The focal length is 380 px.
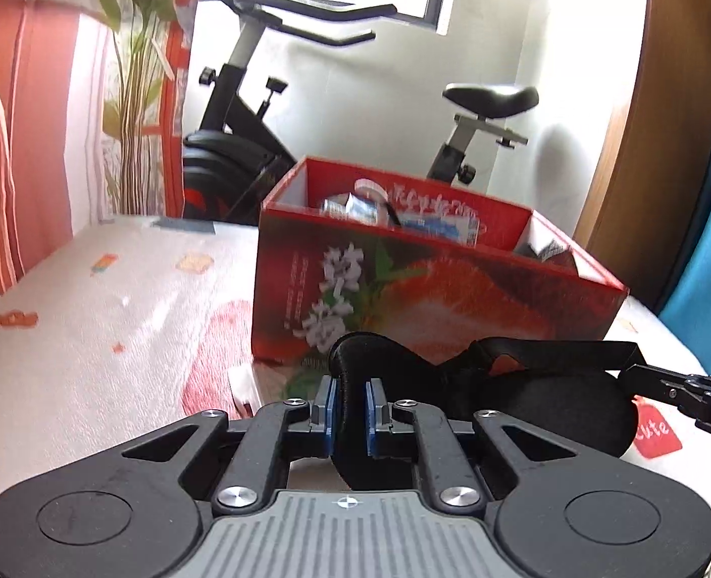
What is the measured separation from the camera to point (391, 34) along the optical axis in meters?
0.969

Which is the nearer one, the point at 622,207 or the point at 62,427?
the point at 62,427

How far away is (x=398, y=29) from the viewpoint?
0.962 meters

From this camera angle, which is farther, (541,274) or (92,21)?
(92,21)

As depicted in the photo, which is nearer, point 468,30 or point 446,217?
point 446,217

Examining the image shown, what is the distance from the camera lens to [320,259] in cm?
25.5

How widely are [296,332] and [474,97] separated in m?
0.792

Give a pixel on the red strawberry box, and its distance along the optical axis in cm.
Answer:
[436,289], 26.3 cm

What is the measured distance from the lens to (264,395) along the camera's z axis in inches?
10.24

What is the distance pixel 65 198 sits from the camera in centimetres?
38.0

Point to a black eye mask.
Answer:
[547, 405]

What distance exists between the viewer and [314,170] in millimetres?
440

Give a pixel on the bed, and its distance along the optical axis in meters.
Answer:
[103, 299], 0.319 meters

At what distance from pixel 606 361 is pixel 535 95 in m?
0.793

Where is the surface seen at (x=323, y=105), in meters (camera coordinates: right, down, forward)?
(-0.096, -0.569, 1.074)

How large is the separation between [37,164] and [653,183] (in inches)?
41.19

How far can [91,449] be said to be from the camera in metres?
0.185

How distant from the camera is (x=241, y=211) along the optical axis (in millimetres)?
899

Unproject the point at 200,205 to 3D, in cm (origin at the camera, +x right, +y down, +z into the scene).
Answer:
(-40.0, -21.6, 90.1)

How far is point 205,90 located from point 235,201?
43.7 cm
